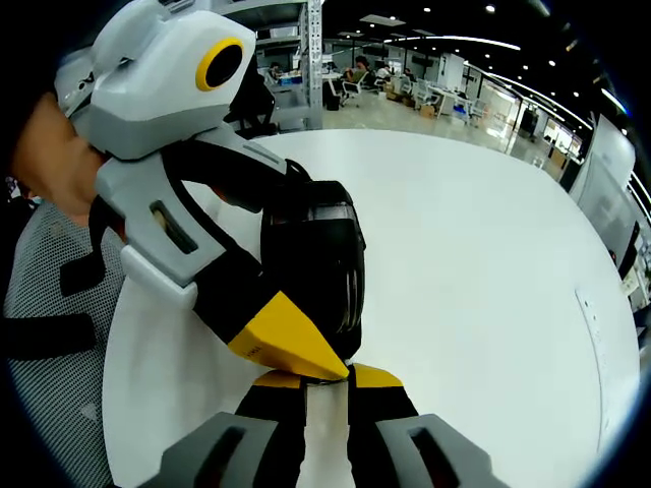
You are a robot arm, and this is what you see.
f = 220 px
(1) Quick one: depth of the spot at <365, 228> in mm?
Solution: Roughly 200 mm from the viewpoint.
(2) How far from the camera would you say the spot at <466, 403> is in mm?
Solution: About 103 mm.
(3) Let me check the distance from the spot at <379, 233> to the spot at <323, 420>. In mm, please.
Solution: That's roughly 161 mm.
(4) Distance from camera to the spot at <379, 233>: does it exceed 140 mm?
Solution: Yep.
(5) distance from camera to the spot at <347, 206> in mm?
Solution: The camera is 104 mm from the spot at <347, 206>.
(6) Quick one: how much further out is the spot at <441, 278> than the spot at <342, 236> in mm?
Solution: The spot at <441, 278> is farther by 71 mm.
